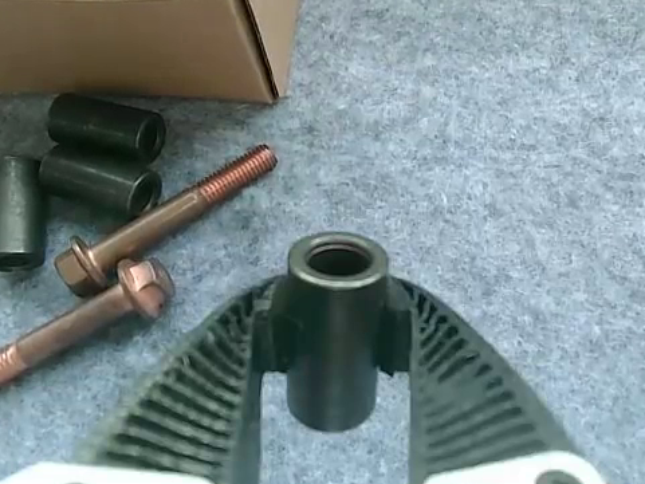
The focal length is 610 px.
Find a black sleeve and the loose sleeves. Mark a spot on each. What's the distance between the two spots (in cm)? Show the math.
Black sleeve: pixel (333, 325), depth ≈ 10.9 cm
Loose sleeves: pixel (107, 126), depth ≈ 20.2 cm
Gap in the image plane ≈ 9.3 cm
Depth gap = 20.2 − 10.9 = 9.3 cm
Straight-line distance = √(gap in the image plane² + depth gap²) = √(9.3² + 9.3²) = 13.2 cm
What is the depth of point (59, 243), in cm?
20.1
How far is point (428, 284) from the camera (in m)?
0.19
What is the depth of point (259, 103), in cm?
22.2
